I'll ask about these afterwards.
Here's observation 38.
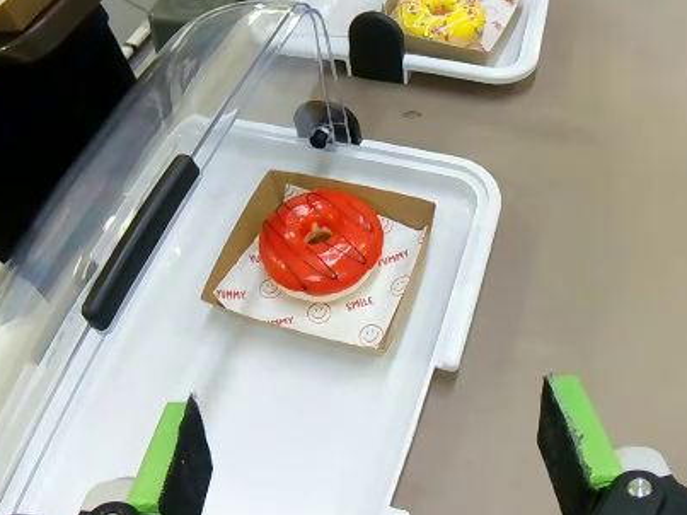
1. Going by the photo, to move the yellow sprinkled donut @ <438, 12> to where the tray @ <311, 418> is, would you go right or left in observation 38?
Left.
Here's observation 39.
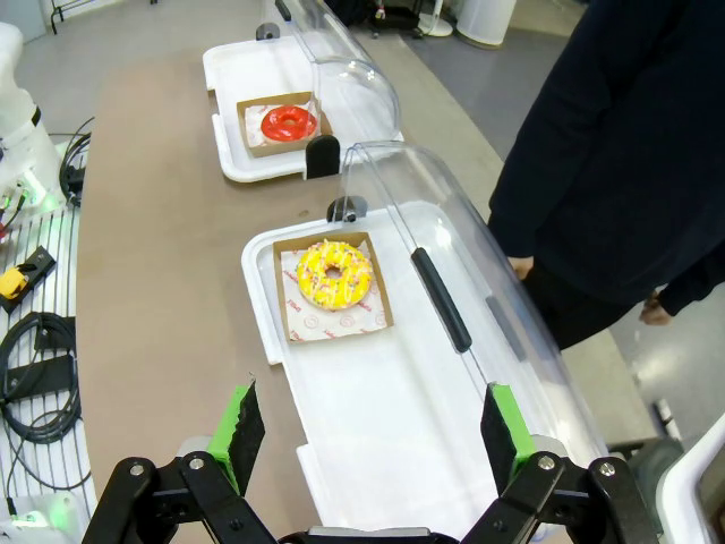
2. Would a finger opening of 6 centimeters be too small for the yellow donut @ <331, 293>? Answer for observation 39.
Yep.
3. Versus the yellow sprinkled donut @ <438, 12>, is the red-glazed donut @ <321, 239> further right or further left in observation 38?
Left.
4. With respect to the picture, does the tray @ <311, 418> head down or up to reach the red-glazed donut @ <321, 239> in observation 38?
Up.
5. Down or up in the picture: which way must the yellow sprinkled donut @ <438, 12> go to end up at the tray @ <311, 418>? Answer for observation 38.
Down.
